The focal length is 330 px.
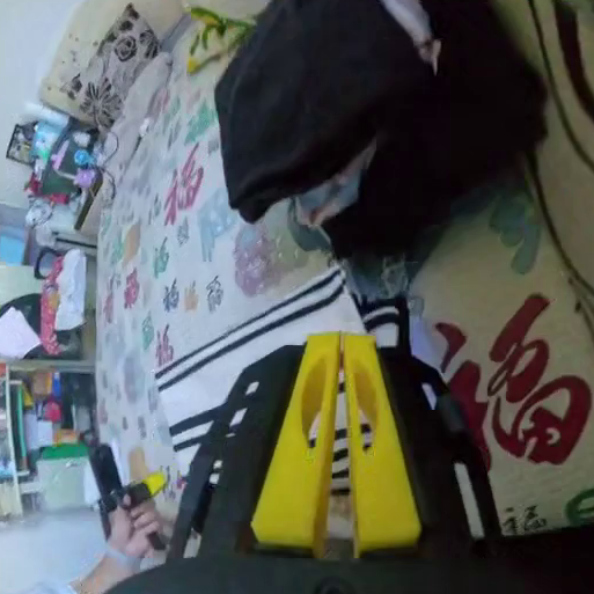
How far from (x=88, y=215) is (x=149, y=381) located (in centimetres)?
152.9

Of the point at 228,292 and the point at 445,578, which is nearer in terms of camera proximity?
the point at 445,578

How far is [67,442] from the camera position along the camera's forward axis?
206.4 centimetres

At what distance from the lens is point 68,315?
1.419 m

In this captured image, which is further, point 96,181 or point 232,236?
point 96,181

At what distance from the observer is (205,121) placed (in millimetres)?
765

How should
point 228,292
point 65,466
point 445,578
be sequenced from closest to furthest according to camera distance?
point 445,578
point 228,292
point 65,466

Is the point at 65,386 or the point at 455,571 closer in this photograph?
the point at 455,571

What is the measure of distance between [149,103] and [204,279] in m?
1.056

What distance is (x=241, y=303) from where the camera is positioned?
20.50 inches

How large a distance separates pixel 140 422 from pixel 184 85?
1.051 m

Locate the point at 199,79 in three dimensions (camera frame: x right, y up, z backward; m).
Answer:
(-0.314, 0.674, -0.885)

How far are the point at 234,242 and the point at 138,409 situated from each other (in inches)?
21.30

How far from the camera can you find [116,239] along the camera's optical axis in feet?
3.797

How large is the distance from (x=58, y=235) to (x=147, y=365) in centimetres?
171.1

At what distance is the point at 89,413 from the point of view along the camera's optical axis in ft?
7.877

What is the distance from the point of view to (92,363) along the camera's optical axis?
2.263 m

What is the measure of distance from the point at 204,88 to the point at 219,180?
44.9 centimetres

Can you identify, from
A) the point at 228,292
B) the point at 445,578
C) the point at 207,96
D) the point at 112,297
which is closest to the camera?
the point at 445,578

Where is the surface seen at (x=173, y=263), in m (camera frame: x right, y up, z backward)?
(-0.283, 0.081, -0.724)

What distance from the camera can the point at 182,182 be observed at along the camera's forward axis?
0.780 m

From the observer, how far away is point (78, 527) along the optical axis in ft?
6.067

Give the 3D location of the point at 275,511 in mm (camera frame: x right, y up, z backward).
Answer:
(-6, -44, -58)
